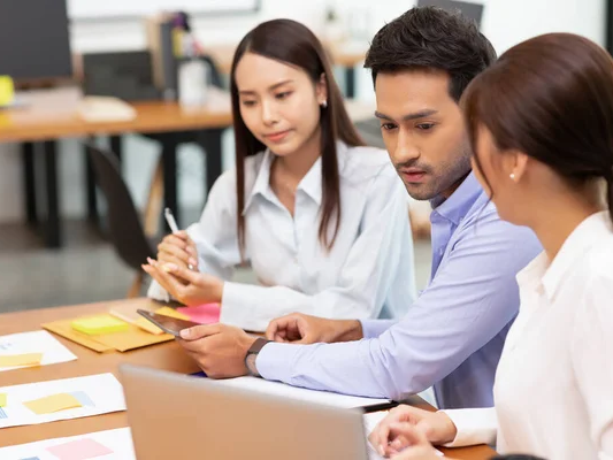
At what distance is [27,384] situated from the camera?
186 cm

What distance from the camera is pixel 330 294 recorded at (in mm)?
2278

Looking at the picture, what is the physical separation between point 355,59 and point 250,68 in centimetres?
349

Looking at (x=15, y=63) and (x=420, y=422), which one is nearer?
(x=420, y=422)

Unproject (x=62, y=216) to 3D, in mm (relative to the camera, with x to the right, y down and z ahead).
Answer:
(-1418, -77, 6155)

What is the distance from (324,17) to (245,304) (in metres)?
4.53

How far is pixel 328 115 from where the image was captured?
2.48 metres

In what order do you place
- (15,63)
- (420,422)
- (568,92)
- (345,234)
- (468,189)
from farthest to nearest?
(15,63), (345,234), (468,189), (420,422), (568,92)

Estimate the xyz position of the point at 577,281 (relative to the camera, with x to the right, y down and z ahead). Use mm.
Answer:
(342, 64, 1335)

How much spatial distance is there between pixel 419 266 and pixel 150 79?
163cm

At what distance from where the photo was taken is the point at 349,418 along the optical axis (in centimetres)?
113

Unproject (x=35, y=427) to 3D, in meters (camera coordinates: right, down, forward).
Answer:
(-0.43, 0.31, 1.68)

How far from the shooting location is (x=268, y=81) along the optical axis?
2.42 m

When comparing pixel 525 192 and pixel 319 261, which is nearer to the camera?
pixel 525 192

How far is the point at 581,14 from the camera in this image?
700cm

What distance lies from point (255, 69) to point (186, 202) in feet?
13.4

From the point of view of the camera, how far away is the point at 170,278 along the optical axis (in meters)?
2.22

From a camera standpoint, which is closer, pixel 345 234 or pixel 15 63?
pixel 345 234

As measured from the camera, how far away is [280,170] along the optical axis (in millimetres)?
2515

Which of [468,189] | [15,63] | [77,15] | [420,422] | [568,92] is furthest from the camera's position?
[77,15]

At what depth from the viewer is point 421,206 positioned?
18.6 feet

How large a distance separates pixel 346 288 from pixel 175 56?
295 cm

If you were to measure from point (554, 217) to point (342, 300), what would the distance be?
938 mm
